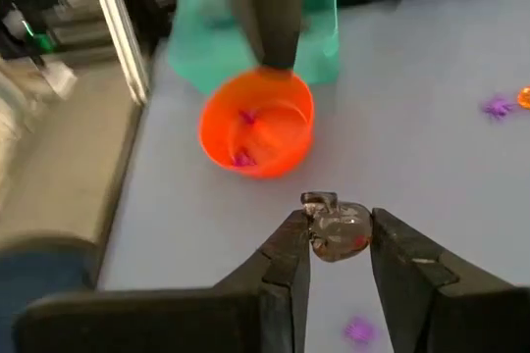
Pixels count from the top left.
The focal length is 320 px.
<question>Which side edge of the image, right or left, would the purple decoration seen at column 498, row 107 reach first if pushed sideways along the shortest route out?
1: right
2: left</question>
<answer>1</answer>
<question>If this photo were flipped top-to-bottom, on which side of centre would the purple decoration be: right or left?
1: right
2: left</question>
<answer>1</answer>
